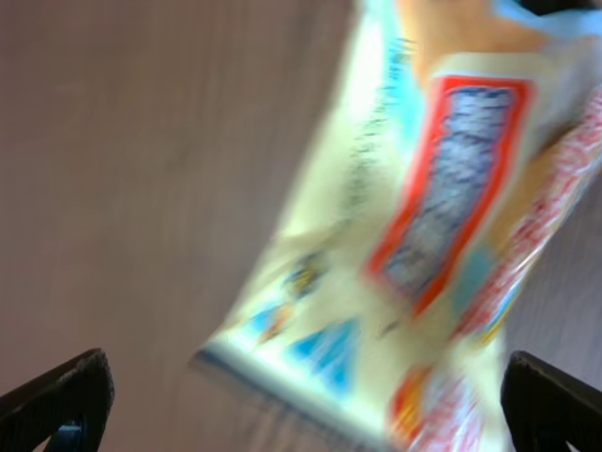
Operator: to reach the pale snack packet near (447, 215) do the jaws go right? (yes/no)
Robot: Yes.
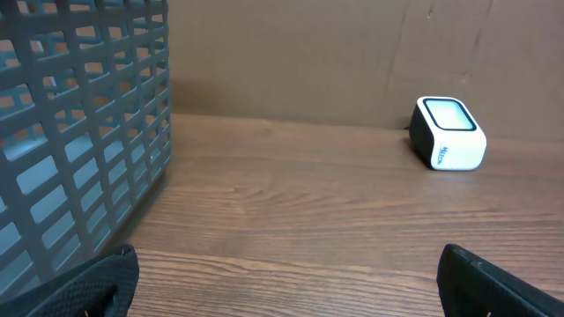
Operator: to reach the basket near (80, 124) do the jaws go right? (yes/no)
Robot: No.
